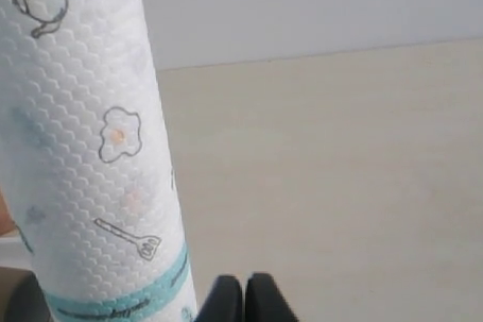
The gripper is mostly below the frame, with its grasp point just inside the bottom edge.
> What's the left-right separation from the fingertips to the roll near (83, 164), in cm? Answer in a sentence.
The lateral offset of the roll near (83, 164) from the gripper fingertips is 6.6 cm left.
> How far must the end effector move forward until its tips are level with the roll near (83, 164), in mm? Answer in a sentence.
The gripper's remaining advance to be level with the roll near (83, 164) is 104 mm.
